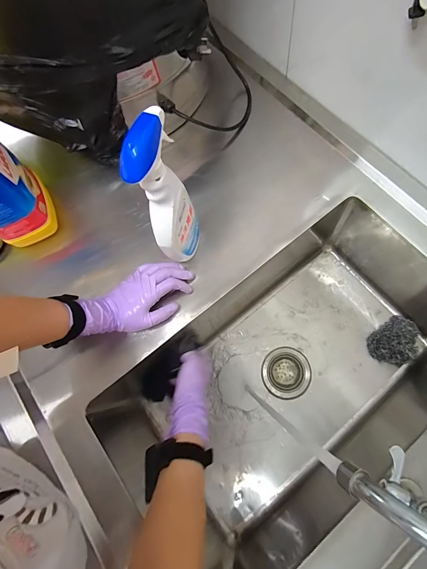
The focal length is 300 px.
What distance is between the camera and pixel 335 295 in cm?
72.9

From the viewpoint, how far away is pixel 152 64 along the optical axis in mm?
508

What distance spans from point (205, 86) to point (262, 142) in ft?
0.637

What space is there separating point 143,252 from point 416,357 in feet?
2.104

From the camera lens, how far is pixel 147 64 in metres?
0.503

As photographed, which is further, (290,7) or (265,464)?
(265,464)

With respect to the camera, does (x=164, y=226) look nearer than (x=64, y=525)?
No

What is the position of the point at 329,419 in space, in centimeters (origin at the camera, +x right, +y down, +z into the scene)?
(26.1, 29.6, 64.7)

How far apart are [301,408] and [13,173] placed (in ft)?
2.347

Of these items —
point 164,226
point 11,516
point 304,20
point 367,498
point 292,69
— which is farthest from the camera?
point 292,69

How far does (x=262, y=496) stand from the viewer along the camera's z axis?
2.075ft

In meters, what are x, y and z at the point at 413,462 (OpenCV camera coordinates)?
(0.305, 0.267, 0.430)

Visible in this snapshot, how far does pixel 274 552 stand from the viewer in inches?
25.10

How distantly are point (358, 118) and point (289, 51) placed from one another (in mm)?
211

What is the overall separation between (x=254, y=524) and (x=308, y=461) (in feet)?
0.533

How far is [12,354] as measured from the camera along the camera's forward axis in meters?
0.308

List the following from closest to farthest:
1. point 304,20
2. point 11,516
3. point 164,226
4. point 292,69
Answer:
1. point 11,516
2. point 164,226
3. point 304,20
4. point 292,69

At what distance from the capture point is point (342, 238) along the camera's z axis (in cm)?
74.1

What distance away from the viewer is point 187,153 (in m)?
0.721

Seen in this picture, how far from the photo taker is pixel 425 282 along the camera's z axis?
2.178ft

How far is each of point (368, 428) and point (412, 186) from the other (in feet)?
1.656

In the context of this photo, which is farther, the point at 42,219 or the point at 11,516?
the point at 42,219

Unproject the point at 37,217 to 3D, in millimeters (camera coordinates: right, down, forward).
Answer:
(-302, -121, 550)
